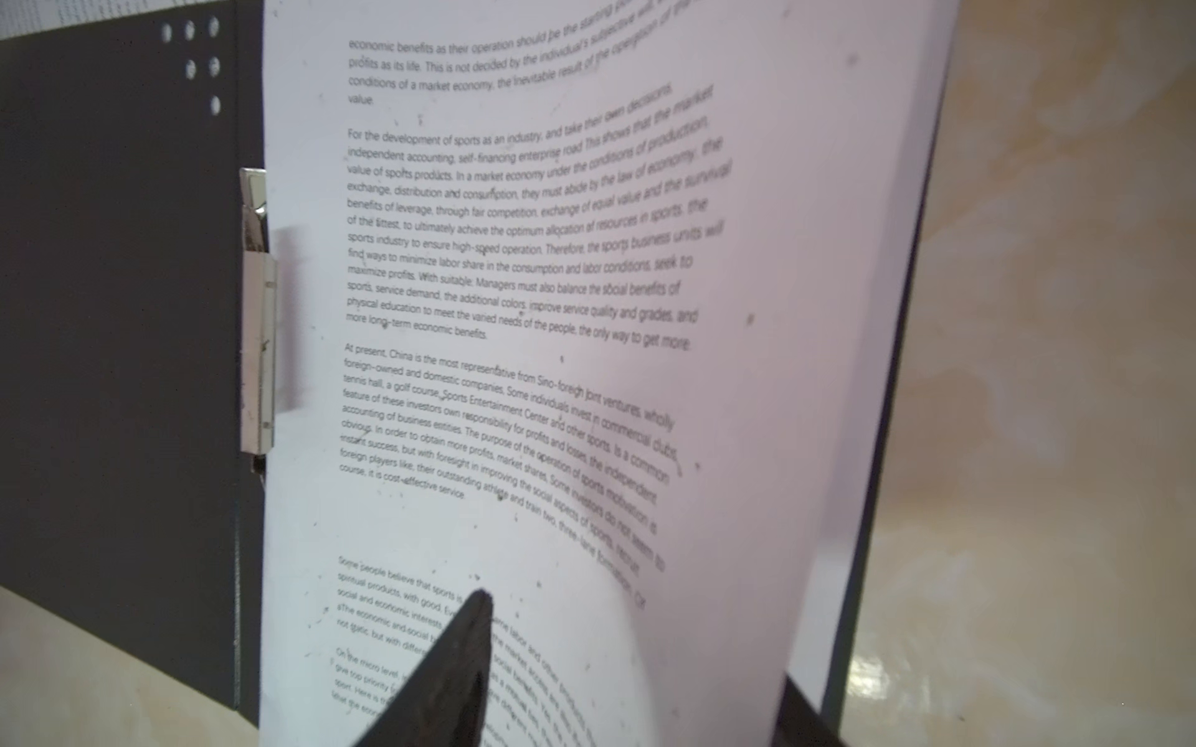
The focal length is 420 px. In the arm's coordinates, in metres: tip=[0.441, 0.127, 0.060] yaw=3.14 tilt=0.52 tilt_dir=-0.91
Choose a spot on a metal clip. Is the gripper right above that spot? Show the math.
Metal clip: pixel (259, 268)
Where the gripper would land: (634, 530)
Gap right in the picture ≈ -0.129 m
Gap up in the picture ≈ 0.082 m
Picture right, in the arm's axes = (cos(yaw), sin(yaw)) = (cos(3.14), sin(3.14)) = (-1.000, 0.002)
Picture up, in the arm's axes = (-sin(yaw), cos(yaw)) = (-0.002, -1.000)
Move = gap right × picture right + gap up × picture up = -0.129 × (-1.000, 0.002) + 0.082 × (-0.002, -1.000) = (0.129, -0.082) m
Target = tip + move = (0.441, 0.127) + (0.129, -0.082) = (0.570, 0.045) m
Distance to move = √(0.129² + (-0.082)²) = 0.153 m
Lined up (within 0.02 m)? 0.153 ≥ 0.02, so no
